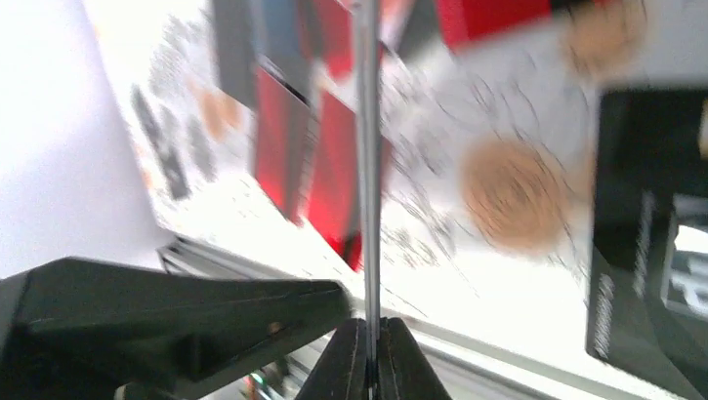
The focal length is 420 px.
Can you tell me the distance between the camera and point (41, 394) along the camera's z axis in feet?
0.340

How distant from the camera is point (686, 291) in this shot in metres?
0.103

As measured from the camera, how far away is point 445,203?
0.531 ft

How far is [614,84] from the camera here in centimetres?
10.2

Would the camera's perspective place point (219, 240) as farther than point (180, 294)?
Yes

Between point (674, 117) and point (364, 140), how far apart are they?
0.116 m

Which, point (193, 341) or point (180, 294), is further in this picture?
point (193, 341)

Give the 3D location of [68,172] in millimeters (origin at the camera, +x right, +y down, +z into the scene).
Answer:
(-398, -39, 595)

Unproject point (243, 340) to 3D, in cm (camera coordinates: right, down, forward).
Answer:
(-3.5, 4.5, 13.5)

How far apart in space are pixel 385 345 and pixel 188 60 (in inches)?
12.75

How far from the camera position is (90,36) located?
0.603 m

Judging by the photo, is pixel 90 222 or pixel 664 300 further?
pixel 90 222

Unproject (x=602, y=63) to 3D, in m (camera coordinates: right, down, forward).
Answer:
(0.063, -0.035, 0.103)

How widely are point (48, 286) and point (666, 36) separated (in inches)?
6.32

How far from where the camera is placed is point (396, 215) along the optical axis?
188 mm

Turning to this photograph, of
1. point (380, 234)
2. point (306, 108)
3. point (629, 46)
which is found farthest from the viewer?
point (306, 108)

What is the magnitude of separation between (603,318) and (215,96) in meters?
0.284

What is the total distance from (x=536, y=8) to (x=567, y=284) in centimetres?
8.3

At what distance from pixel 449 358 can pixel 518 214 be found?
8.4 centimetres

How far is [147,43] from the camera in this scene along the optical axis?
413 mm

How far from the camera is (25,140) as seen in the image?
0.567m

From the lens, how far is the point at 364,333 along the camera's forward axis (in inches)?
3.40

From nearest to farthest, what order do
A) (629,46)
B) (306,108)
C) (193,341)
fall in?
(629,46)
(193,341)
(306,108)
